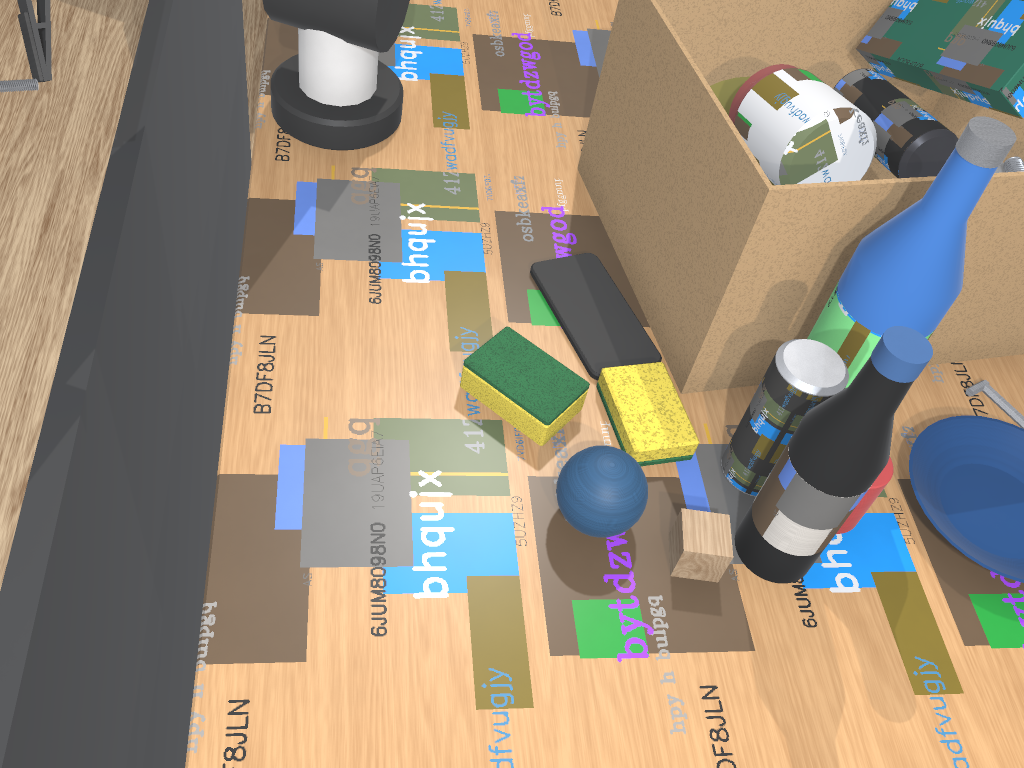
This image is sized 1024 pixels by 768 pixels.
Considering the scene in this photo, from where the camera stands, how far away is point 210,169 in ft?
3.891

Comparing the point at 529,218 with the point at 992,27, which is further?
the point at 529,218

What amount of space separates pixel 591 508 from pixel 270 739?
25.7 centimetres

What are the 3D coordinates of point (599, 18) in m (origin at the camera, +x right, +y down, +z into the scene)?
(0.106, -0.445, 1.232)

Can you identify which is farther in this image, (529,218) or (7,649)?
(529,218)

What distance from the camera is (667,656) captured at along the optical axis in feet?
2.286

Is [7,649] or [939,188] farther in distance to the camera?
[939,188]

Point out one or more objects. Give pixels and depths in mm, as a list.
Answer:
- can (899, 126): 827 mm
- jar (802, 128): 797 mm

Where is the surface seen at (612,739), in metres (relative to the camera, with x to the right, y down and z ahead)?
(0.065, 0.229, 0.653)

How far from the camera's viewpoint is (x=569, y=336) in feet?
2.860

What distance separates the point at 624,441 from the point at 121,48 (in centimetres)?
205.5

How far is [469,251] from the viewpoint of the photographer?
930 millimetres

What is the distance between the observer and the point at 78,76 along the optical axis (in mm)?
2291

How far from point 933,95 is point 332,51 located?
2.069 feet

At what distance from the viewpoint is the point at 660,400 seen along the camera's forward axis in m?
0.815

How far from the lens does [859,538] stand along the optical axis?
30.94 inches

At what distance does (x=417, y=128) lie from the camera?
1038 mm

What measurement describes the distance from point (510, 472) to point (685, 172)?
0.275m
